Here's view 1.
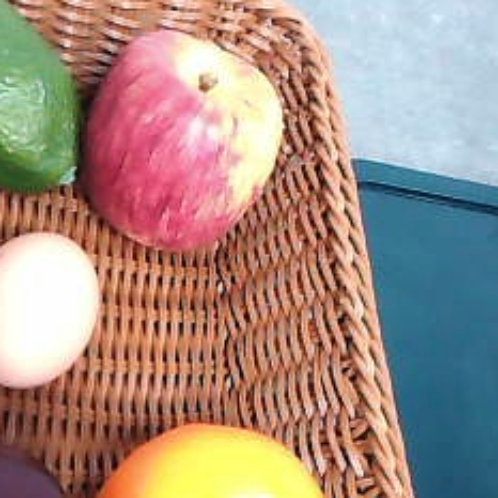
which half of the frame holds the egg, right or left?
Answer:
left
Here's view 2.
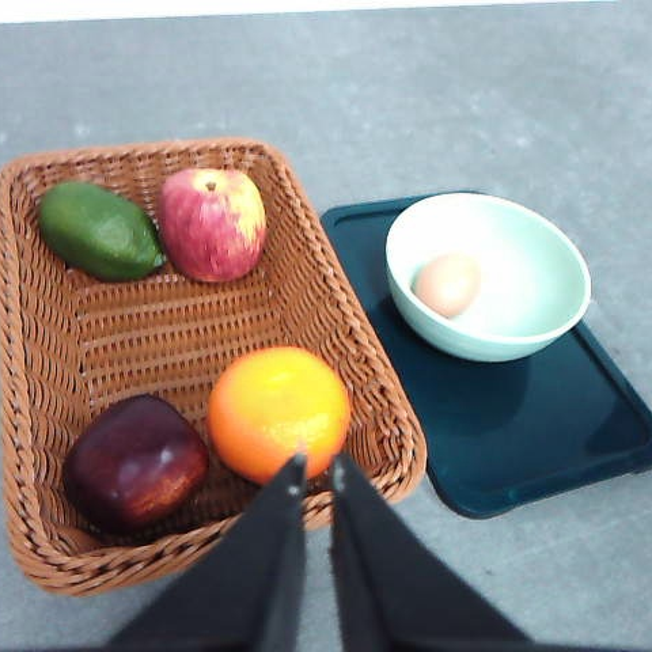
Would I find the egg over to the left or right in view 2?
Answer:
right
